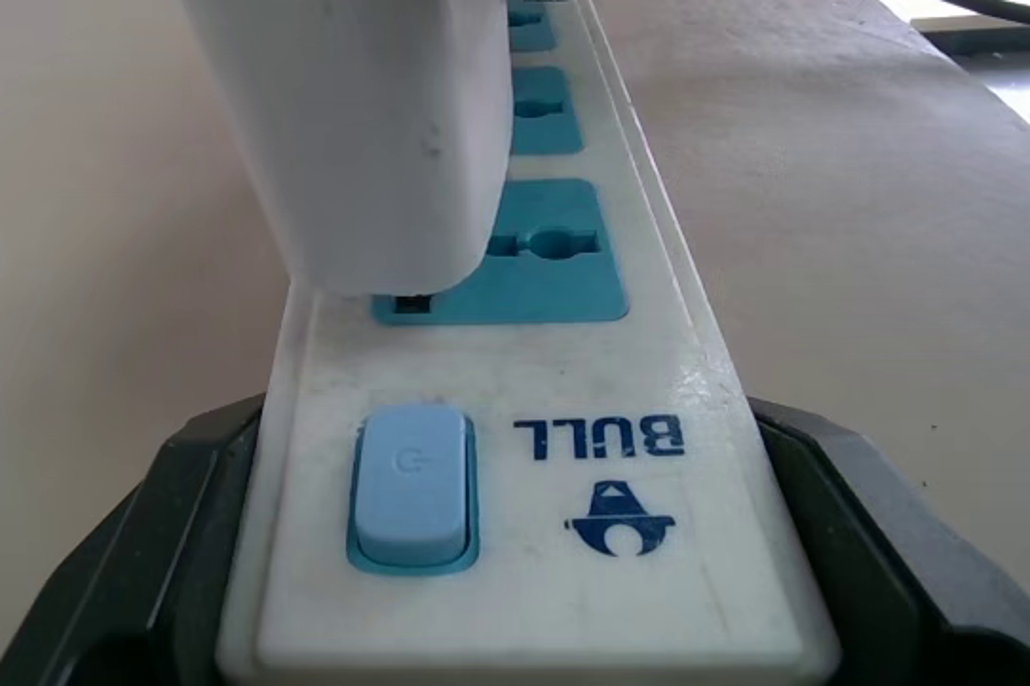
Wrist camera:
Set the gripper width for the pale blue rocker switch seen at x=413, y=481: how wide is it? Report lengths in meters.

0.012 m

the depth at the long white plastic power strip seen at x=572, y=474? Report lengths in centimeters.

7.7 cm

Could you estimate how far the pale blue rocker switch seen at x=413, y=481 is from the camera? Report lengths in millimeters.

74 mm

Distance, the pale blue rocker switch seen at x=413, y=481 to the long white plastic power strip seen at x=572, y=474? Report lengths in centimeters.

1.7 cm

